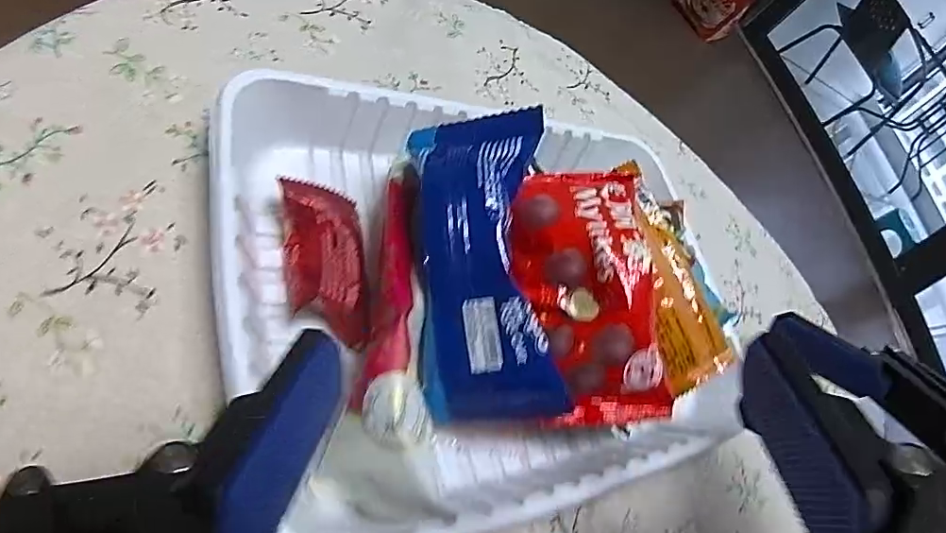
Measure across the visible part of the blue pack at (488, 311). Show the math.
True size: about 13.2 cm
Opposite edges: (468, 119), (500, 422)
Size in the image = sqrt((500 - 468)^2 + (422 - 119)^2) = 305 px
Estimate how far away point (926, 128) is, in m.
2.831
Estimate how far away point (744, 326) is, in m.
0.404
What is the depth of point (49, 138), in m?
0.183
